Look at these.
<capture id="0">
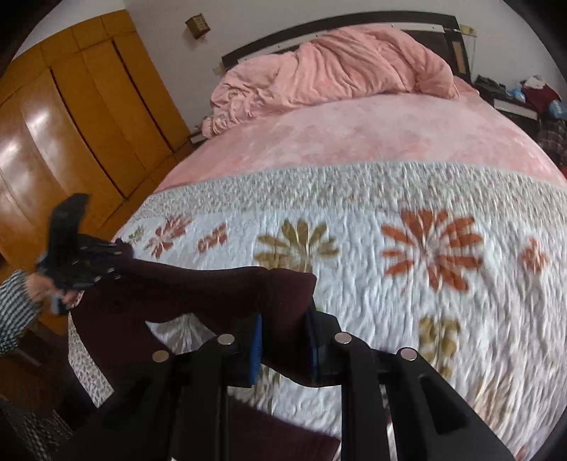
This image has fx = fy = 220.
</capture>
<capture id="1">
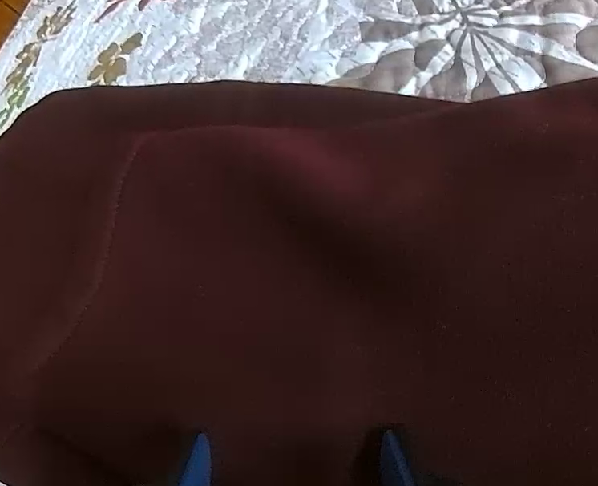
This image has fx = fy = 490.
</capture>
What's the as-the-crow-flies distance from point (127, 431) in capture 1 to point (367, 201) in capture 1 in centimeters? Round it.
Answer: Point (127, 431) in capture 1 and point (367, 201) in capture 1 sit about 11 cm from each other.
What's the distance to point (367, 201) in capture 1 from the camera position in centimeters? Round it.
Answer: Seen from the camera, point (367, 201) in capture 1 lies at a depth of 14 cm.
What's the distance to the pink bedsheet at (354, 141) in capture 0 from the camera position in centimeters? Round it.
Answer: From the lens, the pink bedsheet at (354, 141) in capture 0 is about 55 cm away.
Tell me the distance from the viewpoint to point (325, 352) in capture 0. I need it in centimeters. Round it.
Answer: Point (325, 352) in capture 0 lies at roughly 7 cm from the camera.
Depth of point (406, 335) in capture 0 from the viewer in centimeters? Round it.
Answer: Measured from the camera, point (406, 335) in capture 0 is 20 cm away.
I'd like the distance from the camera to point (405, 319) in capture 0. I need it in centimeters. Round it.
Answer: Point (405, 319) in capture 0 lies at roughly 22 cm from the camera.
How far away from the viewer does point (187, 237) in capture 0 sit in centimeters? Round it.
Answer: From the lens, point (187, 237) in capture 0 is about 49 cm away.
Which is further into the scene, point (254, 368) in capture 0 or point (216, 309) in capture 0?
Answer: Between point (254, 368) in capture 0 and point (216, 309) in capture 0, the one lying at greater depth is point (216, 309) in capture 0.
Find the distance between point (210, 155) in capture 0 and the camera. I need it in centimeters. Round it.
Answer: From the look of it, point (210, 155) in capture 0 is 93 cm from the camera.
